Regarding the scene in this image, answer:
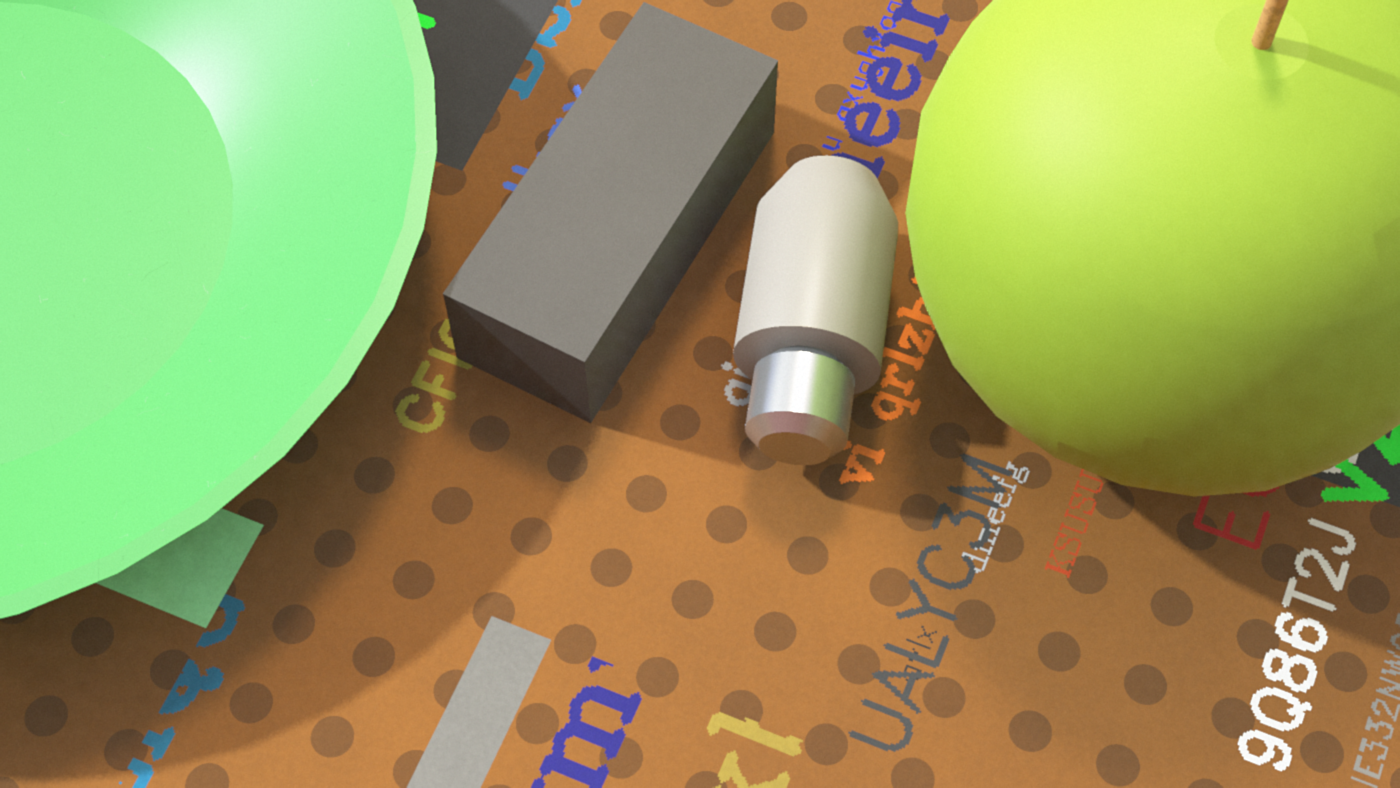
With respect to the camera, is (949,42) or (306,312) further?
(949,42)

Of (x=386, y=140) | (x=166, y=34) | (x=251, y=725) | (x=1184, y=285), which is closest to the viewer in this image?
(x=1184, y=285)

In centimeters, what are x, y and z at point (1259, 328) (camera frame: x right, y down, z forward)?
(6.7, -0.8, 25.7)

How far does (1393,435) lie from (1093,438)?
66 millimetres

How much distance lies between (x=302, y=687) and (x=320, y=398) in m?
0.04

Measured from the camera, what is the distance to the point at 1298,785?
0.29m

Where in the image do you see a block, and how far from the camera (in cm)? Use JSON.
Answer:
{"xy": [613, 211], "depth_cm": 31.3}

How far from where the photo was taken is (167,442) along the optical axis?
30.3 centimetres

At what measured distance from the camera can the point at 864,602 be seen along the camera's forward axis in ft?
1.00

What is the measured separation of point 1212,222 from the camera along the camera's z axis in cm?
25.5

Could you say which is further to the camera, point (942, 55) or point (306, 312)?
point (942, 55)

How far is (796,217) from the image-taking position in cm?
31.1

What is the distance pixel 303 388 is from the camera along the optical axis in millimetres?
296

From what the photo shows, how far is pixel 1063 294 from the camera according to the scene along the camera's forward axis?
0.867 feet

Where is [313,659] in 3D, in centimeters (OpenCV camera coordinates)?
(-5.4, 3.7, 30.1)

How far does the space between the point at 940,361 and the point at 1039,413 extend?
0.04m

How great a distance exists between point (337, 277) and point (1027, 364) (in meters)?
0.10

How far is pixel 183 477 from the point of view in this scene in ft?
0.96
